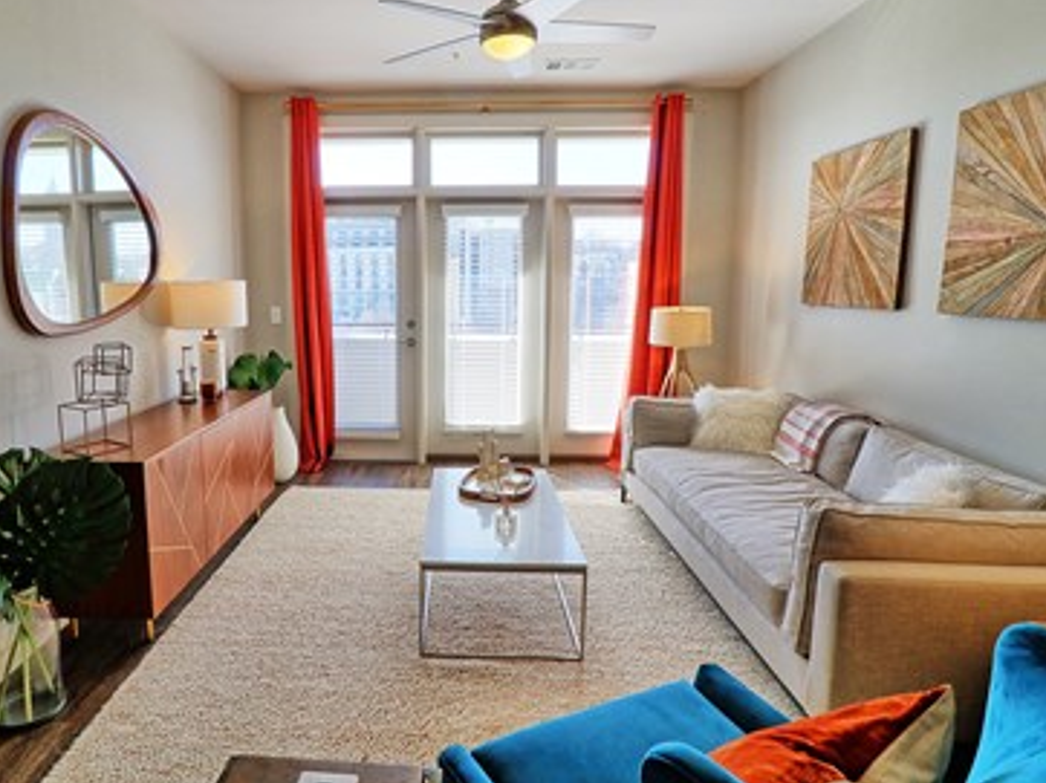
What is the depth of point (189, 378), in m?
3.742
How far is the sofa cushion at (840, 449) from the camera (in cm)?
313.3
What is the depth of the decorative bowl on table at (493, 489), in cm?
309.8
